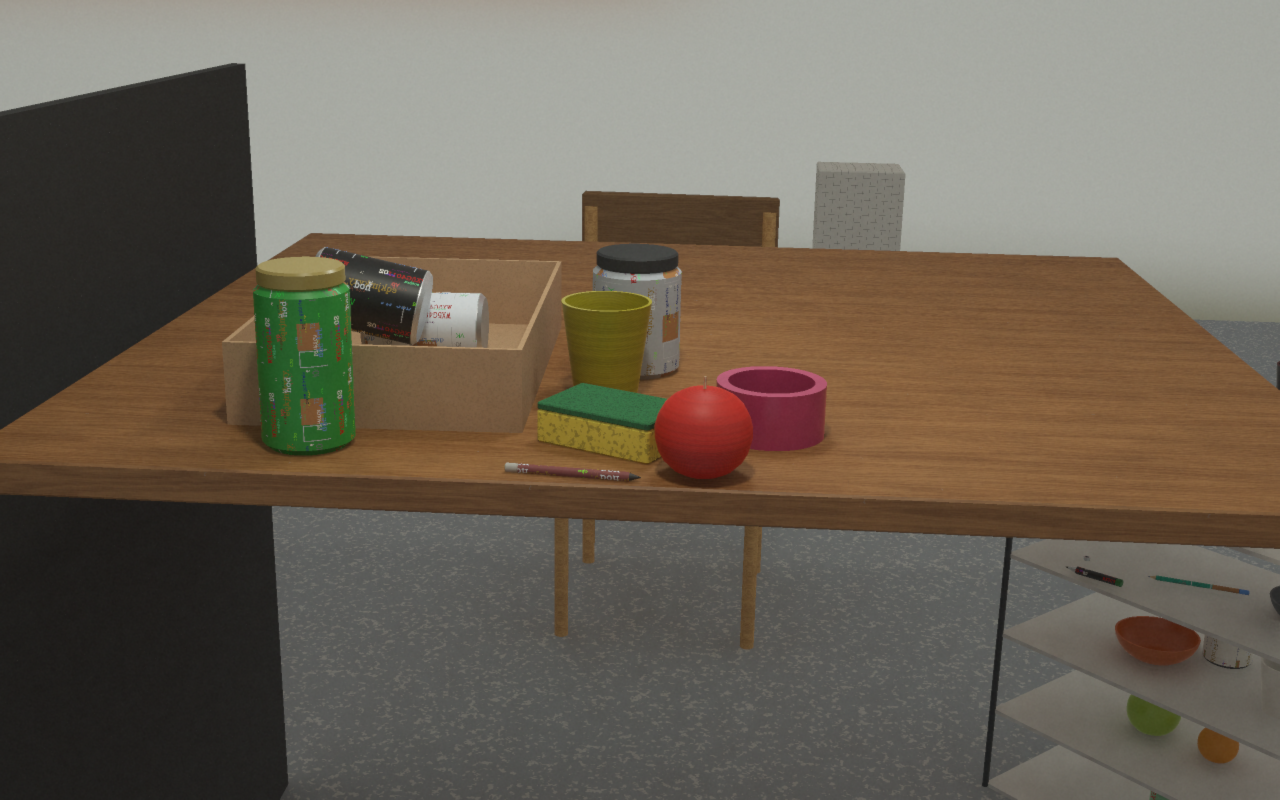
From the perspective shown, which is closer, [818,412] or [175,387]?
[818,412]

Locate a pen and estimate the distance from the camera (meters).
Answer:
[570, 472], 1.170 meters

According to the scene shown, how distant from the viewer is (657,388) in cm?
141.7

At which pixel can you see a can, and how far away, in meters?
(385, 296), 1.388 meters

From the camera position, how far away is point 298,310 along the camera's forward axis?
46.05 inches

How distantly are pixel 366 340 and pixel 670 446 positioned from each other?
1.475ft

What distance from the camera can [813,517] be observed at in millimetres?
1151

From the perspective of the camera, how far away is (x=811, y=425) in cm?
125.0

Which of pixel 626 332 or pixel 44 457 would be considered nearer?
pixel 44 457

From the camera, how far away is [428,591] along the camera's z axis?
3190 millimetres

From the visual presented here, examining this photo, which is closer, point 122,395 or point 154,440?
point 154,440

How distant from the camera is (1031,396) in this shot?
1.413m

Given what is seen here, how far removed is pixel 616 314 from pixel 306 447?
0.995 feet

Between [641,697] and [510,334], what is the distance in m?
1.327

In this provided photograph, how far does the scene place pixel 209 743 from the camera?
81.10 inches

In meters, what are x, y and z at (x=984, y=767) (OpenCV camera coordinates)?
(0.581, 0.619, 2.468)

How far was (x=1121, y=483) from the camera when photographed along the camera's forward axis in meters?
1.182

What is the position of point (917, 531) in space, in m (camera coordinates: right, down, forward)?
(0.218, 0.103, 1.149)

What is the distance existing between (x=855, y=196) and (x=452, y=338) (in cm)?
288.7
